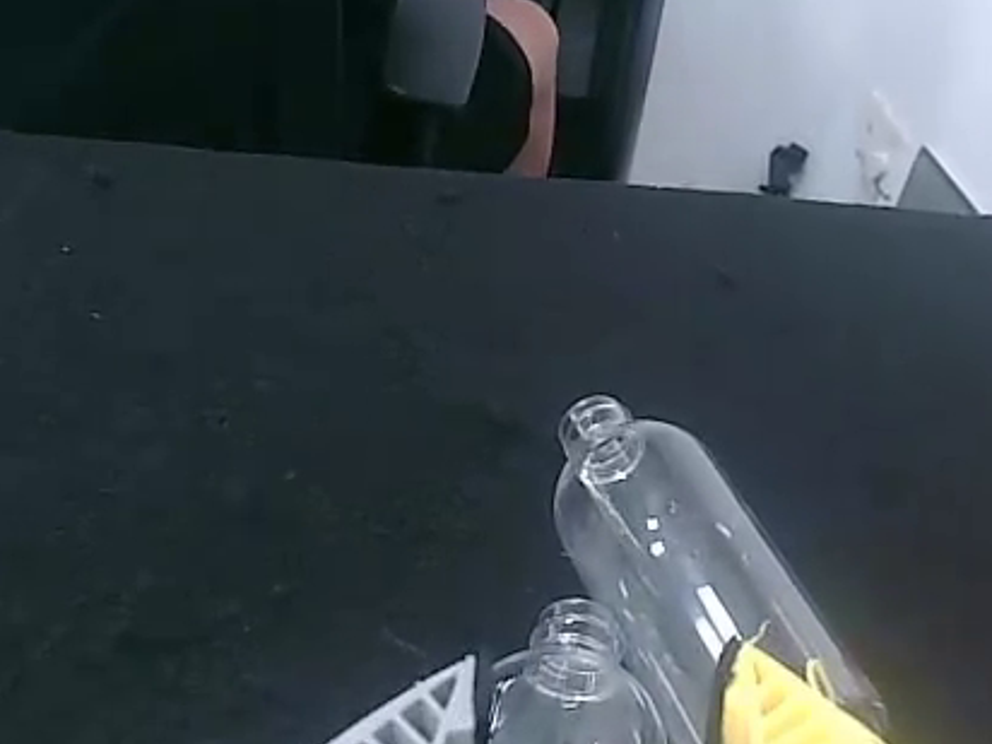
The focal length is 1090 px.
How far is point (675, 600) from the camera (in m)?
0.229
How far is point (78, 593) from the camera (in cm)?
24.5
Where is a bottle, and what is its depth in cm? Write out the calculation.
Position in the image: (663, 545)
Edges: (624, 629), (765, 542)
Size in pixels = √((765 − 624)² + (629 − 542)²) = 166 px
Actual size ≈ 3.6 cm
Distance = focal length × actual size ÷ size in pixels = 1090 × 3.6 ÷ 166 = 23.6 cm
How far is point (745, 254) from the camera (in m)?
0.406
